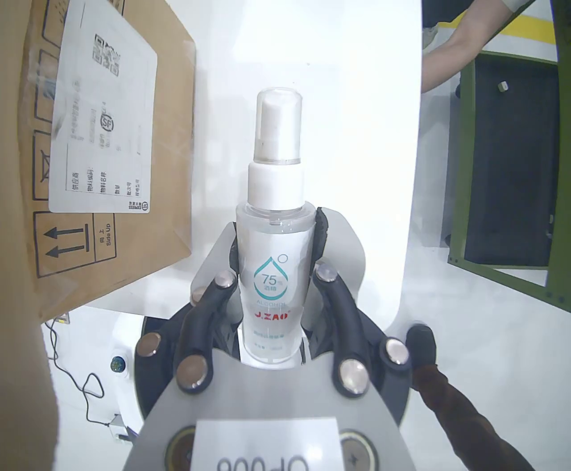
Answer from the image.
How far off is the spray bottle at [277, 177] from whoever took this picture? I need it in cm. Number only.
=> 9.1
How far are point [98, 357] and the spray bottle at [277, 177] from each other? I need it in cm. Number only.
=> 148.0
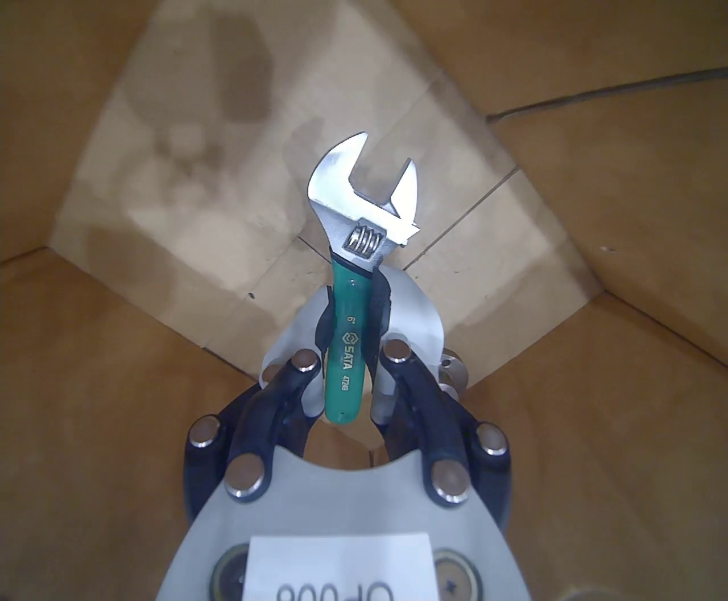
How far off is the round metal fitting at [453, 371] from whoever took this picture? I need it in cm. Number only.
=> 20.4
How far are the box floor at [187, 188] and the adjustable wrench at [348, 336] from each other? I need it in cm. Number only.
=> 11.7
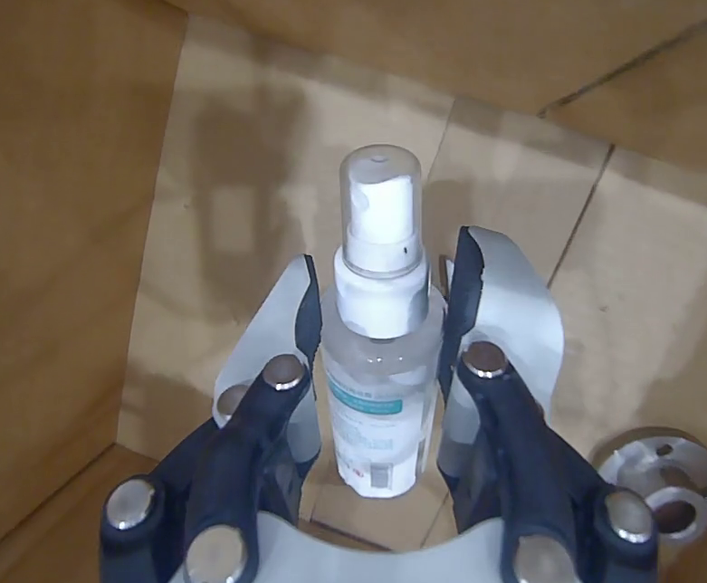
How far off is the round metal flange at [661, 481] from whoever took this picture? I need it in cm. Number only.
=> 17.5
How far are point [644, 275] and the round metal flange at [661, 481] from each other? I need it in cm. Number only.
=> 9.1
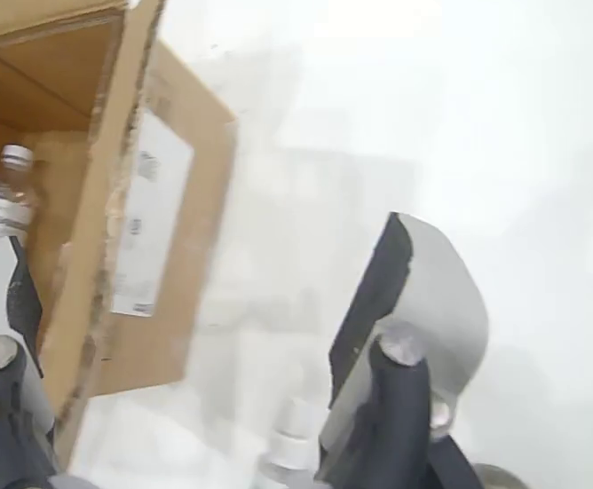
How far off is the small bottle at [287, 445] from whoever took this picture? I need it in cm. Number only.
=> 29.6
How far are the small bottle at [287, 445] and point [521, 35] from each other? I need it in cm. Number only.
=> 32.8
